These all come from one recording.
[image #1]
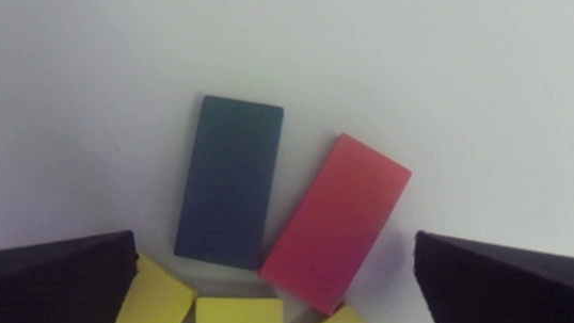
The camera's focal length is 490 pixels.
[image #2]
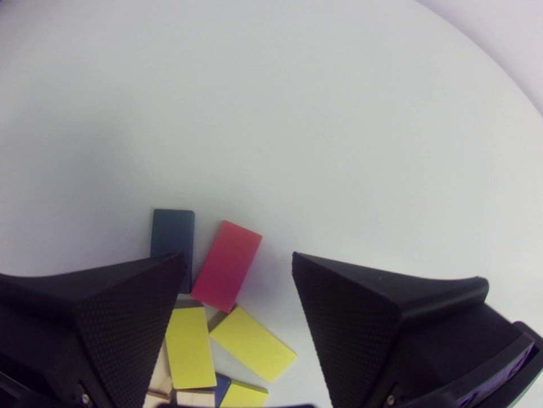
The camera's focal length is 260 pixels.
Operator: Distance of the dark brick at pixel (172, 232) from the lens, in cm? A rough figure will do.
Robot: 12 centimetres
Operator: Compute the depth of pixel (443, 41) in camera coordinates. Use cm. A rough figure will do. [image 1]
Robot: 13 centimetres
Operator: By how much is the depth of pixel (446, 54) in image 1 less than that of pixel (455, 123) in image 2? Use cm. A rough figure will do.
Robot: 4 centimetres
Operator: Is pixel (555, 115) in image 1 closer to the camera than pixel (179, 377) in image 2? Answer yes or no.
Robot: no
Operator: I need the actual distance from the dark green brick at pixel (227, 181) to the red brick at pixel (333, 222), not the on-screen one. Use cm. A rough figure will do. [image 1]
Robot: 3 centimetres
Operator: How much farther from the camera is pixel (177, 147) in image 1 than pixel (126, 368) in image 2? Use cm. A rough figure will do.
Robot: 7 centimetres
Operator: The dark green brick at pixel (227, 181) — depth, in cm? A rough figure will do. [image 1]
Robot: 12 centimetres
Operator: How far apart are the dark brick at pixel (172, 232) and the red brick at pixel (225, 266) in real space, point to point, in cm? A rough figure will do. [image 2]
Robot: 3 centimetres
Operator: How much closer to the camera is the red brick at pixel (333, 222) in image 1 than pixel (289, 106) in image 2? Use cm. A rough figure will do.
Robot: 3 centimetres
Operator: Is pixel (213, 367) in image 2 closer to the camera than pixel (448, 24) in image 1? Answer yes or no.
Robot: yes
